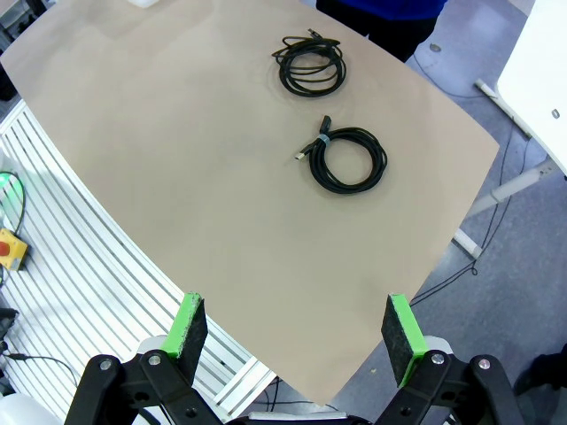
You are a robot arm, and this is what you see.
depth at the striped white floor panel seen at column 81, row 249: 615 millimetres
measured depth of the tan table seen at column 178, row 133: 522 millimetres
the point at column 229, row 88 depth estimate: 546 millimetres
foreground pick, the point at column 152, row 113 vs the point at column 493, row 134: the point at column 152, row 113
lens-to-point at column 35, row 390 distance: 526 millimetres
